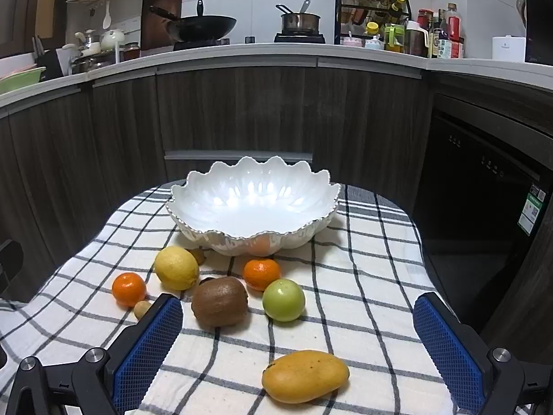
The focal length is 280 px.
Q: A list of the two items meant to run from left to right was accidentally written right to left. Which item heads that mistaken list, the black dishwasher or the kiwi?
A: the black dishwasher
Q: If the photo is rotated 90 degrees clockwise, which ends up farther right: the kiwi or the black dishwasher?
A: the black dishwasher
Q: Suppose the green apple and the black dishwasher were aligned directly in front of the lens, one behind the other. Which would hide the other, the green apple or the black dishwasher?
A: the green apple
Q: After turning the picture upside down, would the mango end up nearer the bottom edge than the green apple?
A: no
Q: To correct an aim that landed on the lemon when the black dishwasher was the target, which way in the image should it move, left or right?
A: right
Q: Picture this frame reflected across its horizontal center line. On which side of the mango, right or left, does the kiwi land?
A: left
